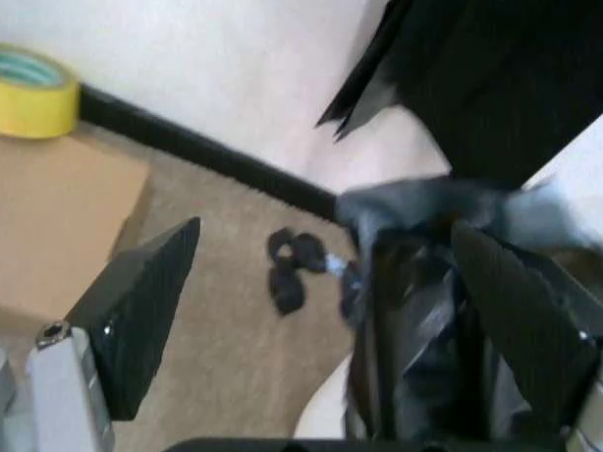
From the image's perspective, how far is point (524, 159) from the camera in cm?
37.9

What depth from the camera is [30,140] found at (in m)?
0.381

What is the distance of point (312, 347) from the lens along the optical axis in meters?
0.476

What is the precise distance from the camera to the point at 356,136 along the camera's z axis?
47.9 cm

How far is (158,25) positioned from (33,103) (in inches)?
6.29

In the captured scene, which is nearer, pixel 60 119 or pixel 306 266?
pixel 60 119

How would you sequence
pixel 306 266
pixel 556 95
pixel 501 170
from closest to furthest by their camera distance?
pixel 556 95, pixel 501 170, pixel 306 266

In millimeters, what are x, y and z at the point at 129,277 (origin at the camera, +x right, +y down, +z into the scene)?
(-46, 10, 84)

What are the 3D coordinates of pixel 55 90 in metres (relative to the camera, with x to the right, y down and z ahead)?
(-0.302, -0.124, 0.385)

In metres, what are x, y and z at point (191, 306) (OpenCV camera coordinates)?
(-0.150, 0.082, 0.432)

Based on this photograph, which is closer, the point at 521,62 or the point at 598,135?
the point at 521,62

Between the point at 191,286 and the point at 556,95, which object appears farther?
the point at 191,286

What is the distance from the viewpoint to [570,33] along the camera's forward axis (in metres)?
0.307

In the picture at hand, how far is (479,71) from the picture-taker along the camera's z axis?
36.7 cm

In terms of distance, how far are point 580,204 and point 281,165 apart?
500mm

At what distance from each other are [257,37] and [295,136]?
0.123m

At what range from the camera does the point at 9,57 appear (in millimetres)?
396

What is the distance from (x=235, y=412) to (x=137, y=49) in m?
0.375

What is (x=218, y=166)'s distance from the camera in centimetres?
52.1

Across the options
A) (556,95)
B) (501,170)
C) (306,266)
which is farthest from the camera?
(306,266)

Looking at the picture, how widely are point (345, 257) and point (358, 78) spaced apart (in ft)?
0.994

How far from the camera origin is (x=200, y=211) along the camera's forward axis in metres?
0.495
